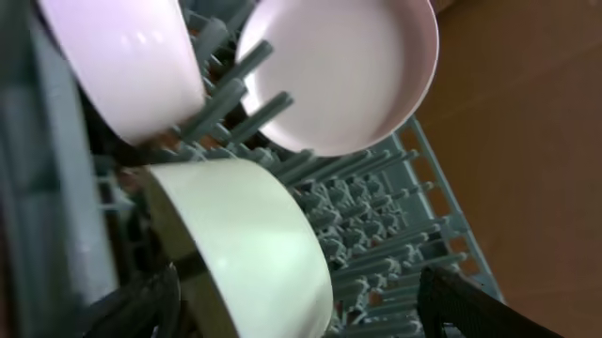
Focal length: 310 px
How far is the grey dishwasher rack at x=395, y=234 from the end of the gripper fingers?
[A] 388 mm [B] 788 mm
A
